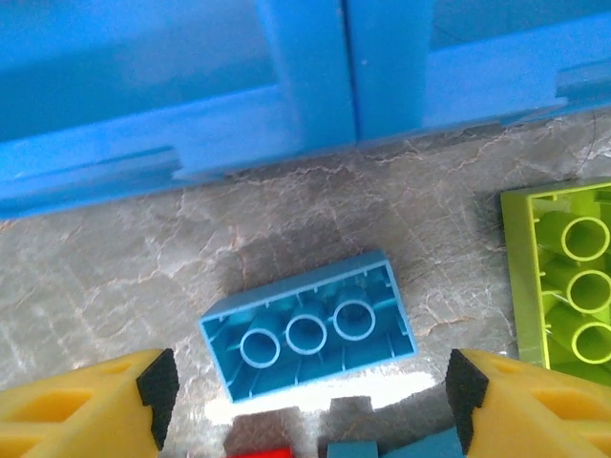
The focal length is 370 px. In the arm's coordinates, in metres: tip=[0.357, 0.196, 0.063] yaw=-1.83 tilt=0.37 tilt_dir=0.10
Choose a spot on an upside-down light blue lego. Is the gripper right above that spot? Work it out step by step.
Upside-down light blue lego: at (310, 329)
Spot straight below the gripper: (322, 326)
Error right in the image: about -0.005 m
Error up in the image: about -0.004 m
Image right, in the arm's axes = (cos(yaw), sin(yaw)) = (cos(-1.83), sin(-1.83)) = (-0.256, -0.967)
Image up, in the arm's axes = (-sin(yaw), cos(yaw)) = (0.967, -0.256)
Move = error right * image right + error up * image up = -0.005 * (-0.256, -0.967) + (-0.004) * (0.967, -0.256) = (-0.003, 0.006) m
New position = tip + move = (0.357, 0.196) + (-0.003, 0.006) = (0.354, 0.202) m
Length of the move = sqrt((-0.003)^2 + 0.006^2) = 0.007 m
Lined up (within 0.02 m)? 0.007 < 0.02, so yes
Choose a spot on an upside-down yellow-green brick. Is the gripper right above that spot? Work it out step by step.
Upside-down yellow-green brick: at (568, 277)
Spot straight below the gripper: (322, 326)
Error right in the image: about 0.073 m
Error up in the image: about 0.017 m
Image right, in the arm's axes = (cos(yaw), sin(yaw)) = (cos(-1.83), sin(-1.83)) = (-0.256, -0.967)
Image up, in the arm's axes = (-sin(yaw), cos(yaw)) = (0.967, -0.256)
Move = error right * image right + error up * image up = 0.073 * (-0.256, -0.967) + 0.017 * (0.967, -0.256) = (-0.002, -0.075) m
New position = tip + move = (0.357, 0.196) + (-0.002, -0.075) = (0.355, 0.121) m
Length of the move = sqrt((-0.002)^2 + (-0.075)^2) = 0.075 m
Lined up (within 0.02 m)? 0.075 >= 0.02, so no
